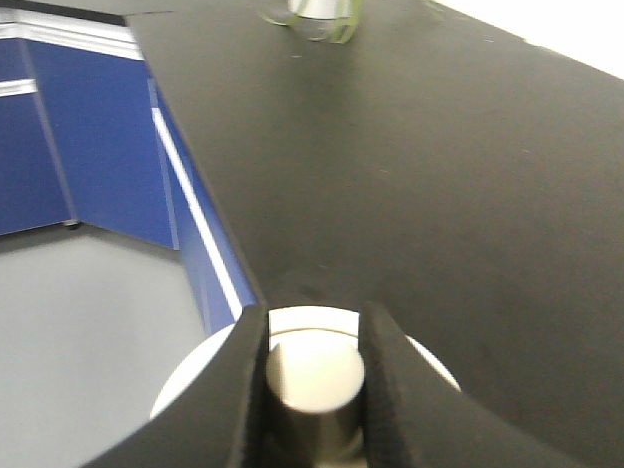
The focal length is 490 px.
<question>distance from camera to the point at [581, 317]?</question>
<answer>Around 41 cm.</answer>
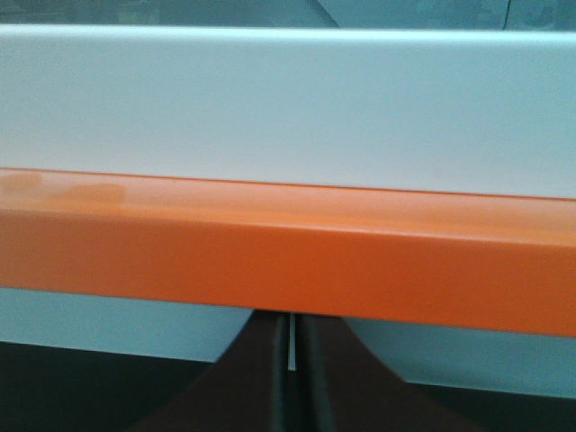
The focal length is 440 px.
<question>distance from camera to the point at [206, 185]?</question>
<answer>Around 11 cm.</answer>
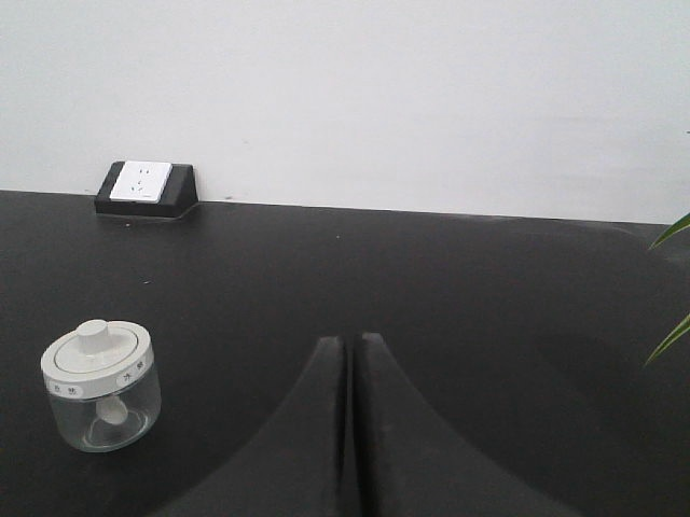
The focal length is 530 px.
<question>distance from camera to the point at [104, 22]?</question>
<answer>Around 86 cm.</answer>
